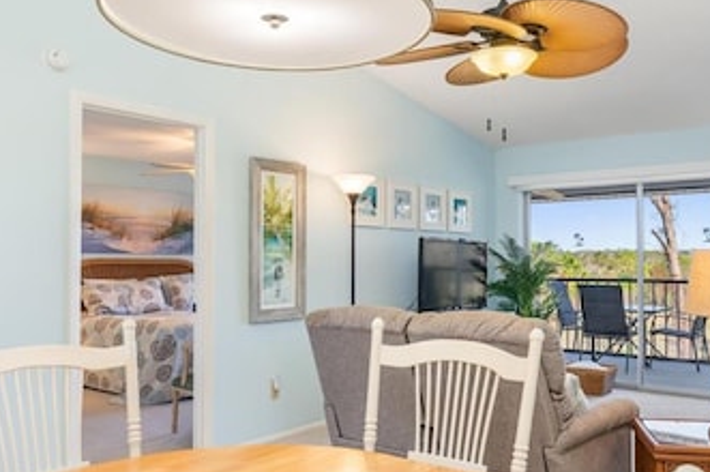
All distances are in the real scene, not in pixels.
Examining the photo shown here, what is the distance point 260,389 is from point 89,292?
9.79 ft

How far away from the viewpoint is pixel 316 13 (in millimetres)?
1231

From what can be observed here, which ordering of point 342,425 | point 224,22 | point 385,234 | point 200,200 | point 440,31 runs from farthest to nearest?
point 385,234
point 200,200
point 342,425
point 440,31
point 224,22

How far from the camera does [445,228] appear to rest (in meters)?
6.53

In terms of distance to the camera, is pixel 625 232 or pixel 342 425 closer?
pixel 342 425

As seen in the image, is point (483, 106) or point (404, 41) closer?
point (404, 41)

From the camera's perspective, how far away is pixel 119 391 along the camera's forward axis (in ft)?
19.7

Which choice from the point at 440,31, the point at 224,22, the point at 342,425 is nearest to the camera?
the point at 224,22

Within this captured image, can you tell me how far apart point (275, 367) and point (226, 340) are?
1.51 feet

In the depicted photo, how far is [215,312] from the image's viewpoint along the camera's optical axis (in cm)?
438

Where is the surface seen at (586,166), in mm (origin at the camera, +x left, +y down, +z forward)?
(-2280, -685, 6682)

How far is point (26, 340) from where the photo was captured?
11.8ft

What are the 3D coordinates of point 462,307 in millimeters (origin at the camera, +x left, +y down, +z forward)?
(-973, 647, 6213)

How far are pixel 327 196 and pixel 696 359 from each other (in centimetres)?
406

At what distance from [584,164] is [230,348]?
4.01 m

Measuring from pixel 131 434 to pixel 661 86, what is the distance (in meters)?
4.71

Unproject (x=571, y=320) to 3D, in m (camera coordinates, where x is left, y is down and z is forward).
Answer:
(-2.24, 0.87, 7.00)

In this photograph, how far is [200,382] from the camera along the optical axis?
14.2 ft

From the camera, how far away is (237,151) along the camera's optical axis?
181 inches

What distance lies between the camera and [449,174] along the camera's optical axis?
6.60 m

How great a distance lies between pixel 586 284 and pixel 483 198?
4.45ft

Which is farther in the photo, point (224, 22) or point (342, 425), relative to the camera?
point (342, 425)

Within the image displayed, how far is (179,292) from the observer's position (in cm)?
742
